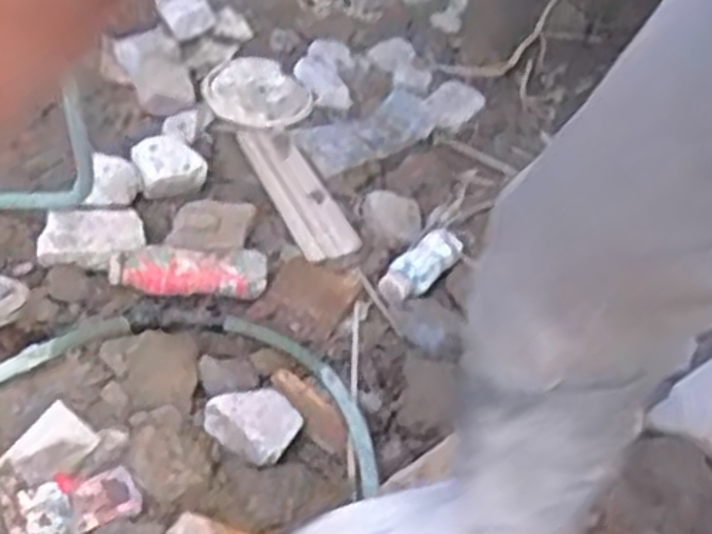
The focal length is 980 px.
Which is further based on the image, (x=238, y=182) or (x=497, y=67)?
(x=497, y=67)

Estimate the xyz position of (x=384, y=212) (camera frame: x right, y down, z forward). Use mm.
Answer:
(38, -76, 1355)

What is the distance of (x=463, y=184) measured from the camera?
144.0 cm

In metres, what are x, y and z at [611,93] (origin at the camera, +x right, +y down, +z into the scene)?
(0.129, -0.088, 0.504)

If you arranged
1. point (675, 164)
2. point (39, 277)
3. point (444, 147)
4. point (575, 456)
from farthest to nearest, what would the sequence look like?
1. point (444, 147)
2. point (39, 277)
3. point (575, 456)
4. point (675, 164)

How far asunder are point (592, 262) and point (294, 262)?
2.661 ft

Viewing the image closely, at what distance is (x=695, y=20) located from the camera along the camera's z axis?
482 millimetres

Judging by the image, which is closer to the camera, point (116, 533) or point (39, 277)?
point (116, 533)

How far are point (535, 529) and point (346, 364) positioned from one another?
0.393m

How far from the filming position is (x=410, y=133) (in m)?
1.497

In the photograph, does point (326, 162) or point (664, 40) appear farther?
point (326, 162)

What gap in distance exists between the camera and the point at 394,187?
1.402 m

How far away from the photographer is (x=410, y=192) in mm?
1400

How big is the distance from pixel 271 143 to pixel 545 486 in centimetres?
80.4

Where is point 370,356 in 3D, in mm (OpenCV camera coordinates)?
(16, 106, 1170)

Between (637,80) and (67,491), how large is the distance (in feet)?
2.392

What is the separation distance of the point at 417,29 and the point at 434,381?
0.816 m

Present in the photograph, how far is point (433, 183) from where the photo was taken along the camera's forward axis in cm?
142.2

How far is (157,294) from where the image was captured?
1184 millimetres

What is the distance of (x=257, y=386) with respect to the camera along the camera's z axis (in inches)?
43.58

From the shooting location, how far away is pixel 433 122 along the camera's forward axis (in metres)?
1.528

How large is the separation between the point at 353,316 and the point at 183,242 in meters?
0.231

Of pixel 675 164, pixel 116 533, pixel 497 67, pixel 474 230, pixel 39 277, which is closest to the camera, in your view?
pixel 675 164
